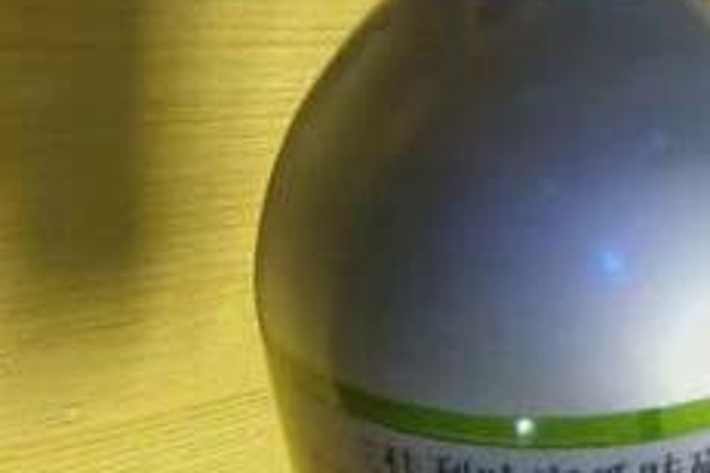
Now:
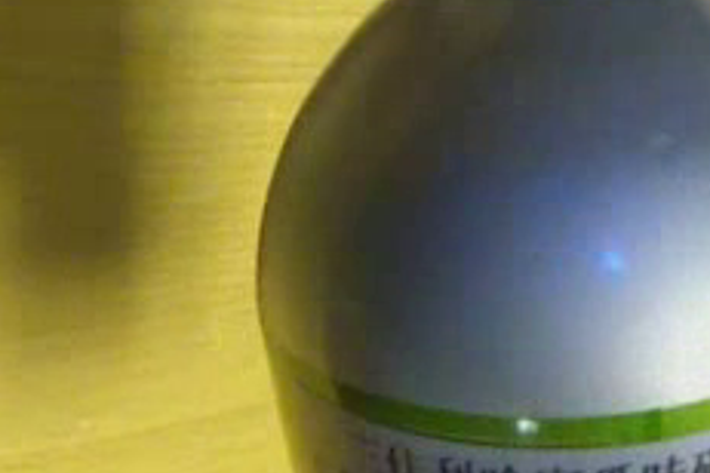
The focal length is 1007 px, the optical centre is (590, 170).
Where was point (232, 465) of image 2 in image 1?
[231, 453]
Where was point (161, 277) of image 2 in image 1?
[161, 255]
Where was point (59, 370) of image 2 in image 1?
[52, 354]
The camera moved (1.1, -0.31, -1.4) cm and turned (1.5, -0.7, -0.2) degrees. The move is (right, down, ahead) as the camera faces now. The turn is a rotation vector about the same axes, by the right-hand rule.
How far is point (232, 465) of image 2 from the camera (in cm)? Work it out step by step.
Same point in image 1: (231, 453)
Lens distortion: too large to triangulate
Depth by eye ≈ 40.8 cm
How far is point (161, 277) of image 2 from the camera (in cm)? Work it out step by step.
Same point in image 1: (161, 255)
Lens distortion: too large to triangulate
Depth by eye ≈ 33.2 cm
